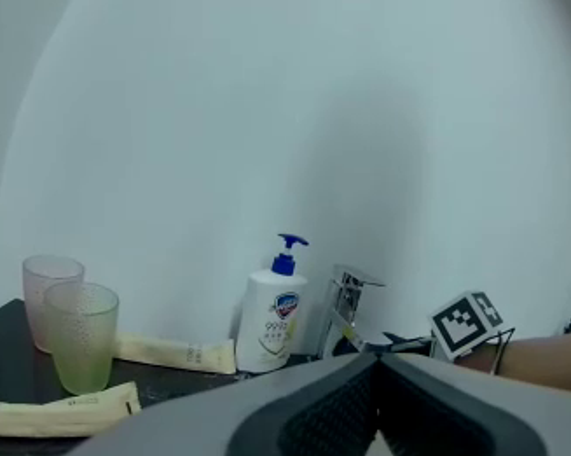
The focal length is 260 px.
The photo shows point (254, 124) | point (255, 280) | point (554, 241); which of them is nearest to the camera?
point (255, 280)

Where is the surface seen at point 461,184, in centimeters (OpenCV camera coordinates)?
(38.6, -9.9, 49.1)

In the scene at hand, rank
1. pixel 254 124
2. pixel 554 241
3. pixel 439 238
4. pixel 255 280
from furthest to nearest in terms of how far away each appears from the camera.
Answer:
pixel 554 241 > pixel 439 238 > pixel 254 124 > pixel 255 280

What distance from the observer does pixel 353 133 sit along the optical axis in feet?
1.427

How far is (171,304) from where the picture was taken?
16.22 inches

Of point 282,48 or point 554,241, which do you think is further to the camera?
point 554,241

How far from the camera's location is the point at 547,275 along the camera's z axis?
0.610m

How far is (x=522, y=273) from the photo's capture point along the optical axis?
1.888ft

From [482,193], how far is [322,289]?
0.447 m

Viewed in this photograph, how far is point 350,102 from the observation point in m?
0.426

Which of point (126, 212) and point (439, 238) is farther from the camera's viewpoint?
point (439, 238)

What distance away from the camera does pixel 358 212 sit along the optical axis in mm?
456

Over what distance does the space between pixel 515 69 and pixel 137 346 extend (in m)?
1.049

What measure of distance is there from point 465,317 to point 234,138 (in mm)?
405

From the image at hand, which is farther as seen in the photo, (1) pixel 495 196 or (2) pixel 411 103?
(1) pixel 495 196

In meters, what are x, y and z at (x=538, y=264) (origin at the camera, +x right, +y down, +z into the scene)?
(0.799, 0.132, 0.591)

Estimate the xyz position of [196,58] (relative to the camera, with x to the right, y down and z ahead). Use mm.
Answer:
(-149, -252, 374)

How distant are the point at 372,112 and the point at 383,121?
26mm

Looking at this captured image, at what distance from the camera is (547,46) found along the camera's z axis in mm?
509

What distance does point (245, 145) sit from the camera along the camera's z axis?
1.337 ft

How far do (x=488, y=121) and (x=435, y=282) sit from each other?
42.5 cm

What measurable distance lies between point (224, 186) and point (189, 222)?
75 millimetres

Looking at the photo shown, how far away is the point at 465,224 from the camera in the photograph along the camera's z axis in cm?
50.6
